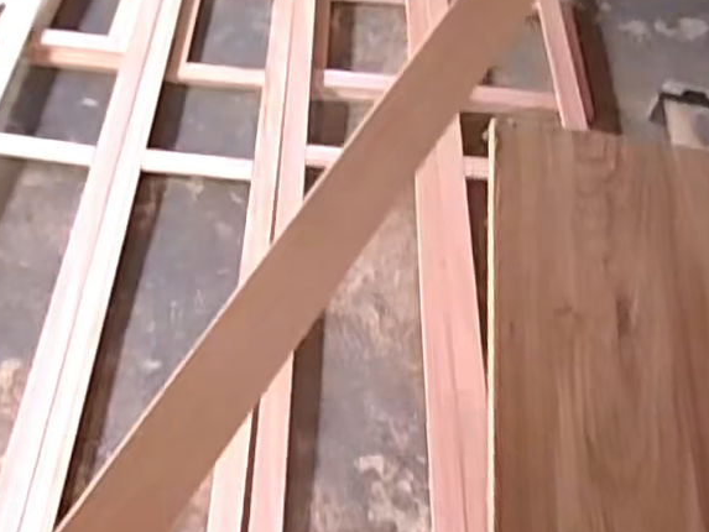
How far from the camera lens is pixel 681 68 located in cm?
229.8

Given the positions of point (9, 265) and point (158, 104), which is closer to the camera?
point (9, 265)

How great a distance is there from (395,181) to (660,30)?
2023 millimetres

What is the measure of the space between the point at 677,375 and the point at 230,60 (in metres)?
1.62

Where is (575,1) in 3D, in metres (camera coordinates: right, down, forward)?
(0.645, -0.784, 2.356)

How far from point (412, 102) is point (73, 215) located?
124.7 centimetres

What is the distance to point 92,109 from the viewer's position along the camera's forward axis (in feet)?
6.34

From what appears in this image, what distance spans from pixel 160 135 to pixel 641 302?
1520 millimetres

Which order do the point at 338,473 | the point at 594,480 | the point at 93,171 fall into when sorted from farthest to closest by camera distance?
the point at 93,171, the point at 338,473, the point at 594,480

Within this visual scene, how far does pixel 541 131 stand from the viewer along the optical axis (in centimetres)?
82.9

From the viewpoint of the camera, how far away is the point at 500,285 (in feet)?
2.35

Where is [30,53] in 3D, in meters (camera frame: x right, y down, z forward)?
(-0.853, -0.559, 1.935)

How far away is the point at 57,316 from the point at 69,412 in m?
0.21

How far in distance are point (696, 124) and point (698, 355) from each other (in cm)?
147.2

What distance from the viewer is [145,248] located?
171.3 centimetres

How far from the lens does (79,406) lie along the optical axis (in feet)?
4.87

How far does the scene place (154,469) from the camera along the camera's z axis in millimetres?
510

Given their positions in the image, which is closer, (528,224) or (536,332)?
(536,332)

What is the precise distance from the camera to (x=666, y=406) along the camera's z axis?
0.67 meters

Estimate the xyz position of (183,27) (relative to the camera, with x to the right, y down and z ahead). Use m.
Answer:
(-0.473, -0.661, 2.082)

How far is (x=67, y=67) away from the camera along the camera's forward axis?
6.394 feet

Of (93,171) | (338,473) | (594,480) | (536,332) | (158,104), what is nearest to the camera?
(594,480)

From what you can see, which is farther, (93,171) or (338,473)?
(93,171)
